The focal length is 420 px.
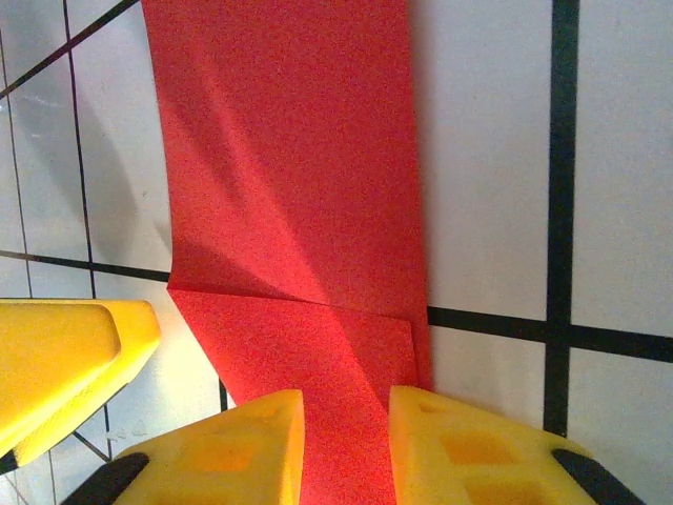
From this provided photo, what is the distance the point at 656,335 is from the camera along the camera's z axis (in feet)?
0.207

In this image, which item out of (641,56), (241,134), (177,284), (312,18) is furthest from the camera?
(177,284)

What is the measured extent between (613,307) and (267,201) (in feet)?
0.272

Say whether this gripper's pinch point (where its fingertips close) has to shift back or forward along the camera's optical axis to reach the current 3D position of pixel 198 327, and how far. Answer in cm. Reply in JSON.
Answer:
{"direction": "forward", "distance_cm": 4.8}

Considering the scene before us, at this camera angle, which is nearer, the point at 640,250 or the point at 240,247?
the point at 640,250

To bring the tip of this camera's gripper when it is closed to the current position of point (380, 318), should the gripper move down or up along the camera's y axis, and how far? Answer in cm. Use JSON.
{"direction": "up", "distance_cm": 2.1}

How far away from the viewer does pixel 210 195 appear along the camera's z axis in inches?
5.12

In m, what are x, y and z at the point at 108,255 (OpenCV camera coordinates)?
(-0.101, -0.001, 0.183)

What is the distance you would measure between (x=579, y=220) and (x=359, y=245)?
0.148ft

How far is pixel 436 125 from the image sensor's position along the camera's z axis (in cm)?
8.1

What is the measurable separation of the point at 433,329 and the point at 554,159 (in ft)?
0.130

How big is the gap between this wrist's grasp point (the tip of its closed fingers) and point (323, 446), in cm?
2.4

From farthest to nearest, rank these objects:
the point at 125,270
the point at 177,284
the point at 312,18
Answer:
1. the point at 125,270
2. the point at 177,284
3. the point at 312,18

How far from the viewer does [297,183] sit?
106mm

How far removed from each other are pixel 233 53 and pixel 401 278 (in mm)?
79

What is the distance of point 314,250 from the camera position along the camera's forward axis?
105 millimetres

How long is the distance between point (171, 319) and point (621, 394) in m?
0.139

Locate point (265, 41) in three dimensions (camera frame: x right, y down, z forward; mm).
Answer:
(-18, -56, 108)

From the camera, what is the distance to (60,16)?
7.41 inches

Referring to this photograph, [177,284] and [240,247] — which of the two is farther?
[177,284]

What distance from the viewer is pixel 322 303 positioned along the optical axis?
0.106 meters

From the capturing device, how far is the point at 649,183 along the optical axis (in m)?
0.062

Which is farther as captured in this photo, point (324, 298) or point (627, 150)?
point (324, 298)

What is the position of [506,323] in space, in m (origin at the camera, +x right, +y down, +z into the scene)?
(0.032, 0.012, 0.077)

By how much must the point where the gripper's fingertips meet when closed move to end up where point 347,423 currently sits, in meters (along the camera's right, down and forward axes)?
(0.001, 0.007, 0.011)

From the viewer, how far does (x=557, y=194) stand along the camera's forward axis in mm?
69

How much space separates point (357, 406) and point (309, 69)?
0.270ft
